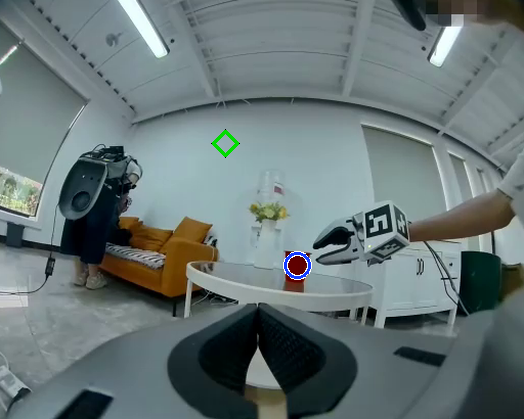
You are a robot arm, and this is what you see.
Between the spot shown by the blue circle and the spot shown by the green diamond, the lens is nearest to the spot shown by the blue circle.
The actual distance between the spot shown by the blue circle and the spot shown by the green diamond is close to 1.98 m.
